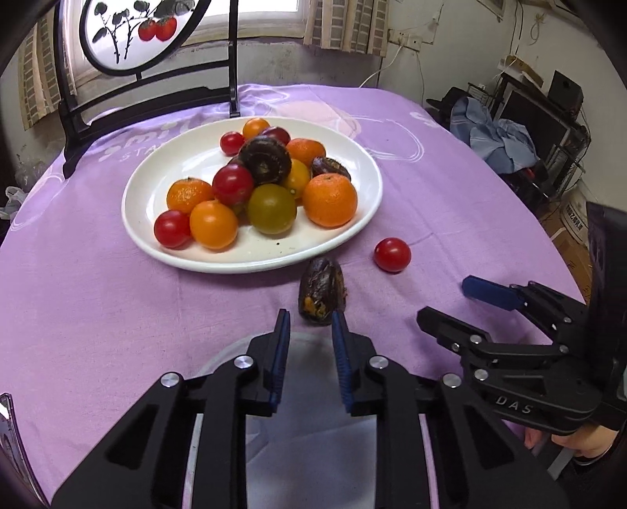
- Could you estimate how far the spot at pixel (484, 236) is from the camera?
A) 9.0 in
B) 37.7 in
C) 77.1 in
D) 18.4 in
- A
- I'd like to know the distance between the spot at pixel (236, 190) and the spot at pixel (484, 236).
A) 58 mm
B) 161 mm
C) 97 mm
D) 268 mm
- D
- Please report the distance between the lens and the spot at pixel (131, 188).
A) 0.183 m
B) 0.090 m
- A
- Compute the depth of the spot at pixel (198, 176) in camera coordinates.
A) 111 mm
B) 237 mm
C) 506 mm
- B
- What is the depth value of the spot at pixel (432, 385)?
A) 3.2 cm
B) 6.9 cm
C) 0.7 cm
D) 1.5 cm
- B
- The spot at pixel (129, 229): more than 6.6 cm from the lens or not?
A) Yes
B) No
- A
